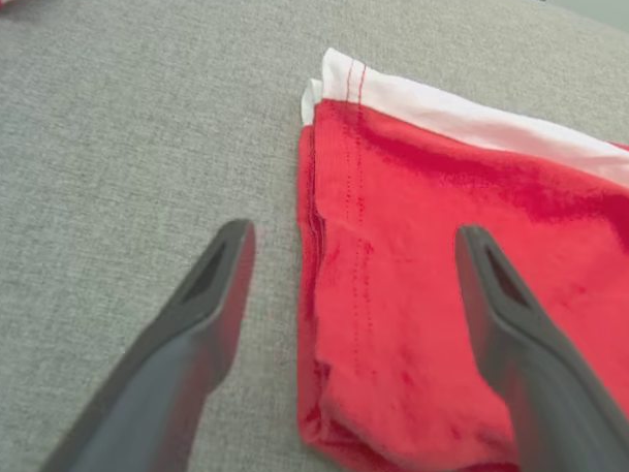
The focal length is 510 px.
Q1. camera to the spot at (226, 286) distance pls
No need to be exact.
A1. 84 mm

Q2. So how far away from us is the spot at (492, 86) in this picture? No need to be exact.
A2. 262 mm

Q3. Which is closer to where the photo was taken from, the spot at (296, 229) or the spot at (381, 418)?
A3. The spot at (381, 418)

Q4. How far is the spot at (498, 138) away from the spot at (381, 418)? No need to be exact.
A4. 128 mm

Q5. dist the spot at (226, 286) to the spot at (296, 229)? No need to be exact.
A5. 96 mm

Q6. From the spot at (492, 86), how far is the spot at (28, 187)? No need to be exact.
A6. 222 mm

Q7. Range to the spot at (378, 407)? No need to be exact.
A7. 137 mm

Q8. What depth would a depth sensor at the camera report for the spot at (498, 138)? No need to be exact.
A8. 205 mm

